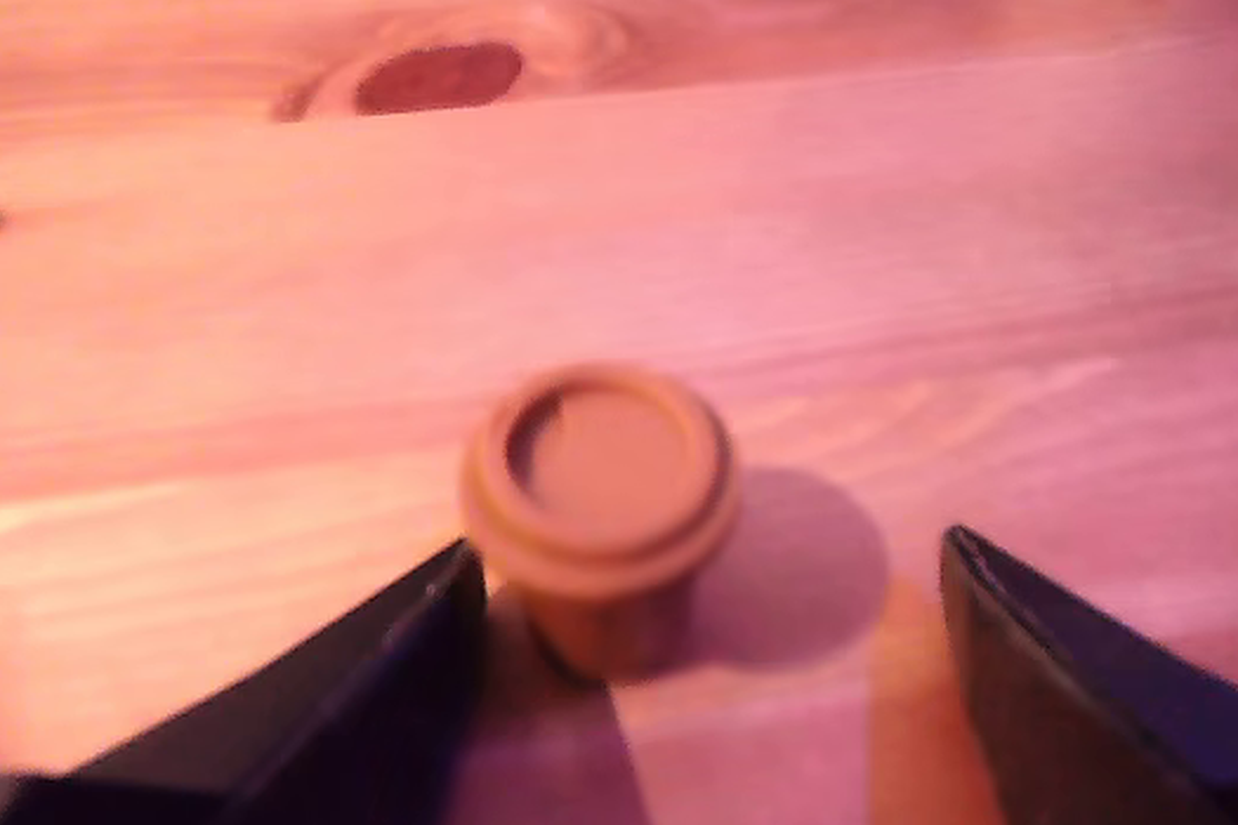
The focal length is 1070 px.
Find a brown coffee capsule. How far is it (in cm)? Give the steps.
Location: (602, 472)
Opposite edges: (512, 584), (724, 431)
Span in the image = sqrt((724 - 512)^2 + (584 - 431)^2) = 261 px
Real span ≈ 2.7 cm
Depth = focal length * real span / span in the image = 1070 * 2.7 / 261 = 11.1 cm
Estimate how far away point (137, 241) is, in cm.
19.1
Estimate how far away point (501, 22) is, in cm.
25.3
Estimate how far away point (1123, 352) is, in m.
0.168
